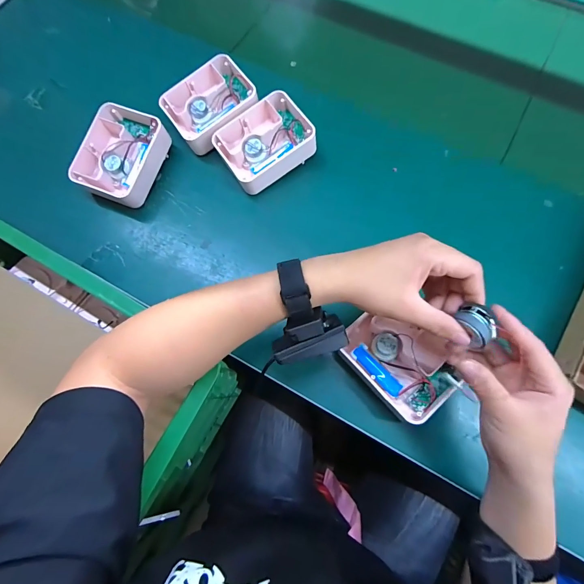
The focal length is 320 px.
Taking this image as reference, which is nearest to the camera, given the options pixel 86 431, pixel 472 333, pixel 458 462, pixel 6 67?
pixel 86 431

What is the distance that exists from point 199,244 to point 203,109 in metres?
0.205

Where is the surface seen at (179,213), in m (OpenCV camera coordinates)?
(-0.167, -0.117, 0.476)

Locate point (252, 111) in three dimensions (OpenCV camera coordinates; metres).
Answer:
(-0.058, -0.265, 0.472)

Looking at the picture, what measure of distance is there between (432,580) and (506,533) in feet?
1.047

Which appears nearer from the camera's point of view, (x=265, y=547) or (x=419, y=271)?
(x=419, y=271)

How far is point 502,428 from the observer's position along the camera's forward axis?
0.272 metres

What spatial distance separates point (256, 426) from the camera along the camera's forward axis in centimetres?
54.5

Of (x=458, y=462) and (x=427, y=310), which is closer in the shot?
(x=427, y=310)

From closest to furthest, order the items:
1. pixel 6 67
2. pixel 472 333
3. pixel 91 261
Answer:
pixel 472 333
pixel 91 261
pixel 6 67

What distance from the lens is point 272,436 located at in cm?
54.2

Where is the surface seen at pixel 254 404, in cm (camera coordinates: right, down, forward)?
(-6.5, 19.7, 56.1)

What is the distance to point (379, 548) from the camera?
19.52 inches

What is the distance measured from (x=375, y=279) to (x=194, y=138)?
36.3cm

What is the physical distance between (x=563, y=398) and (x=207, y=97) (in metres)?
0.559

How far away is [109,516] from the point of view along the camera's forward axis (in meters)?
0.206

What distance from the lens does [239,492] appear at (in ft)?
1.654

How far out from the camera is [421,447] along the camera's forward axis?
1.256 feet

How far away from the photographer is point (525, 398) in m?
0.265

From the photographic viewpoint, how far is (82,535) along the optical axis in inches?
7.62

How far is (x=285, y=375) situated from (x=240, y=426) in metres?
0.201

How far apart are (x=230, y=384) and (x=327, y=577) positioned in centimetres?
27.2

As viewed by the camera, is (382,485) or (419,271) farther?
(382,485)
